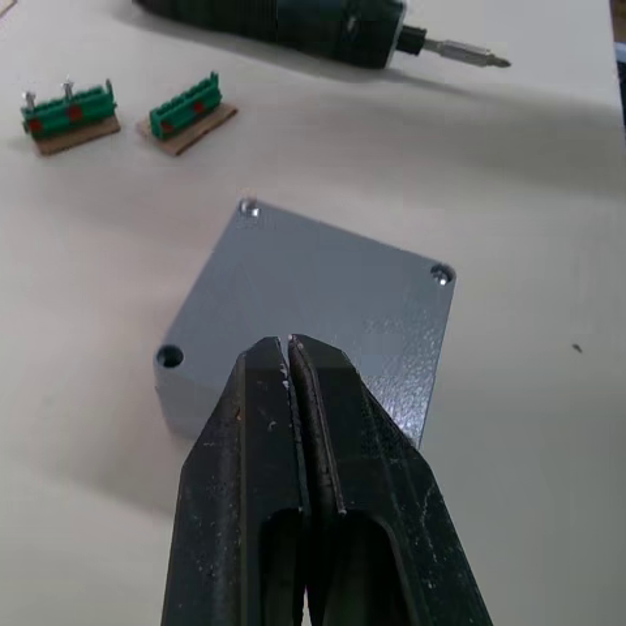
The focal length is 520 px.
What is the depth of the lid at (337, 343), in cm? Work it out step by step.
Actual size ≈ 7.8 cm
Edges: (180, 308), (436, 366)
Size in pixels = √((436 − 180)² + (366 − 308)²) = 262 px
Distance = focal length × actual size / size in pixels = 520 × 7.8 / 262 = 15.5 cm
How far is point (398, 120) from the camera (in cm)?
29.8
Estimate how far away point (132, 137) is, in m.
0.275
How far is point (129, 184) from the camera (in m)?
0.257
